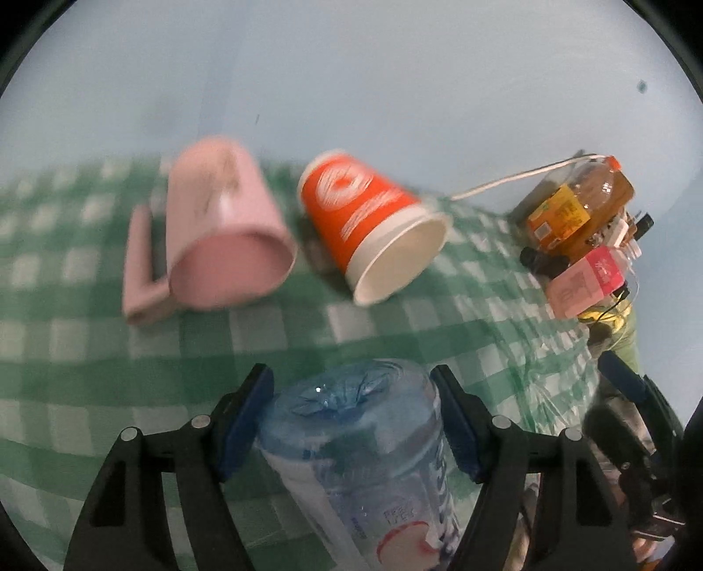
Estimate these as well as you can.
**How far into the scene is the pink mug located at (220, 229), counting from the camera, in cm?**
Around 10.3 cm

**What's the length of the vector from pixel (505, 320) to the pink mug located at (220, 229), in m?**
Around 0.306 m

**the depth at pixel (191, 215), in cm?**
Around 10.7 cm

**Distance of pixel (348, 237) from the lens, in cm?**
Around 16.9 cm

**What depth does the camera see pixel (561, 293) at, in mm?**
Around 346 mm

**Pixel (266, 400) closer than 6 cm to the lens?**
No

